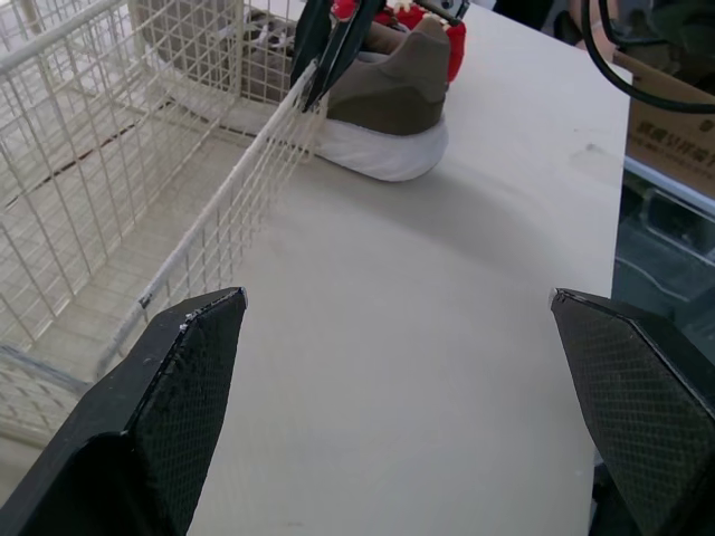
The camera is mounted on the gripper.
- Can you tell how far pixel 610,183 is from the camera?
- 441 millimeters
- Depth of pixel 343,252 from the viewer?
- 305 millimeters
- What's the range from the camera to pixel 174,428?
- 64 millimeters
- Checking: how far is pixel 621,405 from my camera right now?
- 74 millimeters
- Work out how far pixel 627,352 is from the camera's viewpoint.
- 72 millimeters
